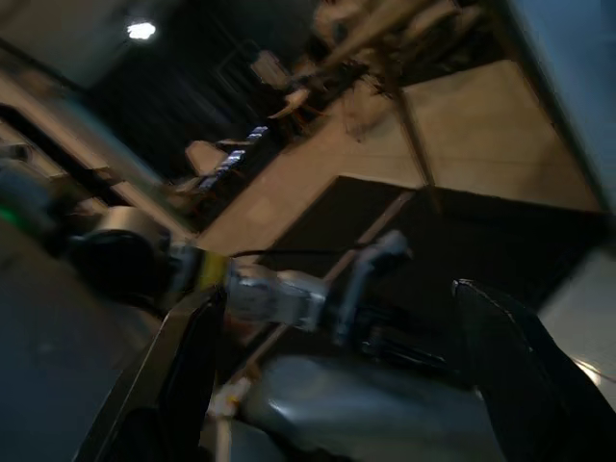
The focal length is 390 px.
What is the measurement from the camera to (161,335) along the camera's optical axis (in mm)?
80

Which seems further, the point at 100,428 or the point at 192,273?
the point at 192,273

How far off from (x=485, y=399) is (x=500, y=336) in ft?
0.06

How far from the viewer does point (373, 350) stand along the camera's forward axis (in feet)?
1.22

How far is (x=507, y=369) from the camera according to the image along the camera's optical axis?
8.2cm

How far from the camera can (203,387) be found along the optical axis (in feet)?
0.29

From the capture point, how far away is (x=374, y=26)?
0.90m

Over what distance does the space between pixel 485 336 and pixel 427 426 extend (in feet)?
1.02

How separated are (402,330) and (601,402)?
1.123 feet

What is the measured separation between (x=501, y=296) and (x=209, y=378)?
0.07 m

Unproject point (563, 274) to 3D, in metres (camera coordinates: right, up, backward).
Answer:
(0.575, -0.111, -0.877)

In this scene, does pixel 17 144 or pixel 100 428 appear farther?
pixel 17 144

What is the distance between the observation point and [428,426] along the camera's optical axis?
0.35m

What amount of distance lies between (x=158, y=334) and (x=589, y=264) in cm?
101.9

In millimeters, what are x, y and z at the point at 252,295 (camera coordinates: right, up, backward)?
(-54, -66, -373)

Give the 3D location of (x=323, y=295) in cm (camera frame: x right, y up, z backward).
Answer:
(1.5, -7.0, -38.8)

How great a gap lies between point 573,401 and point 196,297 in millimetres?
79

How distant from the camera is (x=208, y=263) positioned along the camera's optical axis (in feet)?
1.19

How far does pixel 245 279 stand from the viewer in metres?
0.37

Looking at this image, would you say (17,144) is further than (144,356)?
Yes

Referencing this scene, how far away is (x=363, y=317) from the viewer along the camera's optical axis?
0.38m
